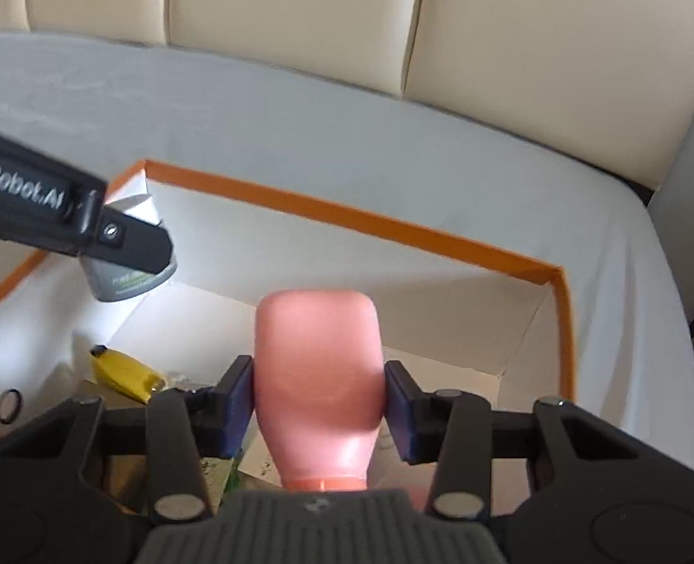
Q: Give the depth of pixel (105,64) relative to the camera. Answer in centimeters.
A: Somewhere near 72.4 cm.
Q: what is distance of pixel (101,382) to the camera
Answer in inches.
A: 10.2 in from the camera.
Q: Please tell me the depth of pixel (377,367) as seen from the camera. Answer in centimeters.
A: It's about 12.8 cm away.
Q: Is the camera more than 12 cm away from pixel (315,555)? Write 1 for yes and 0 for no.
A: 0
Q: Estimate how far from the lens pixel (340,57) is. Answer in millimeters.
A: Depth: 711 mm.
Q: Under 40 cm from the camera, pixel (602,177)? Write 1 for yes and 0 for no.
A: 0
